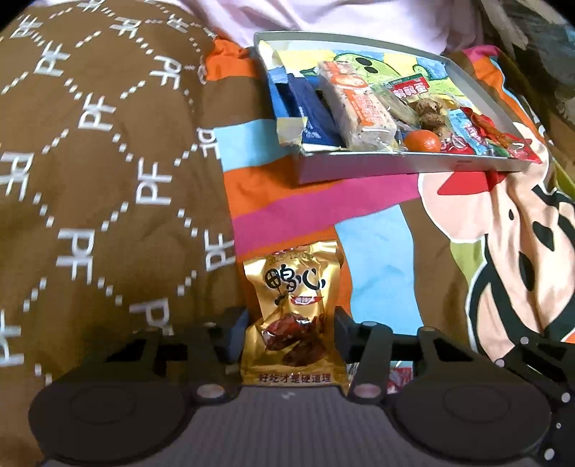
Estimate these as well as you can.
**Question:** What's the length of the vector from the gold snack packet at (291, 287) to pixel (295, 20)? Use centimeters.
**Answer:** approx 37.5 centimeters

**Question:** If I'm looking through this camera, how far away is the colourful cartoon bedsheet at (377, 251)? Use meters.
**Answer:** Depth: 0.186 meters.

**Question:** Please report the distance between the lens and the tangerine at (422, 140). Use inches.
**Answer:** It's about 7.9 inches away.

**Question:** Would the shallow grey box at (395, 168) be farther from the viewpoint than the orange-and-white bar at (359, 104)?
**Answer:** Yes.

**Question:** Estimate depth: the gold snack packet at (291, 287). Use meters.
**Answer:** 0.145 meters from the camera.

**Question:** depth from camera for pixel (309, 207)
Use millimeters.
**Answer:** 203 millimeters.

